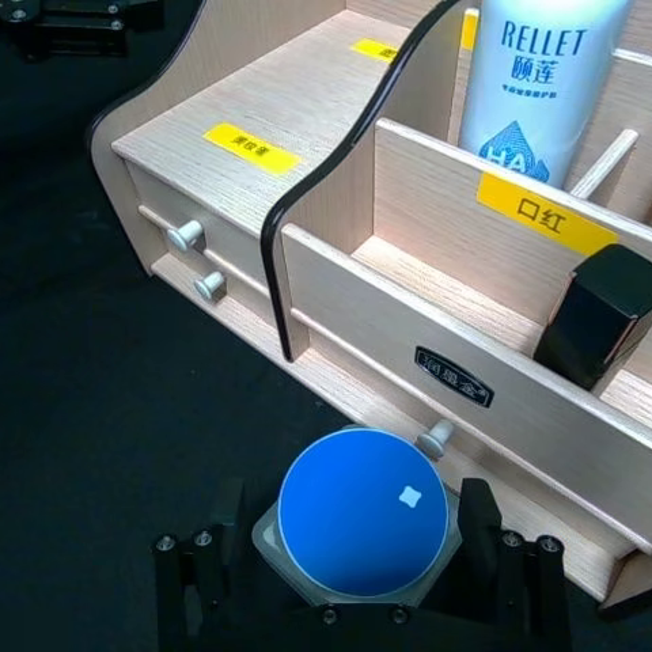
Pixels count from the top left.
Hey, how wide's the blue-lidded watermelon frost jar near (363, 514)?
[A] 10.1cm [B] 5.3cm
-> [B] 5.3cm
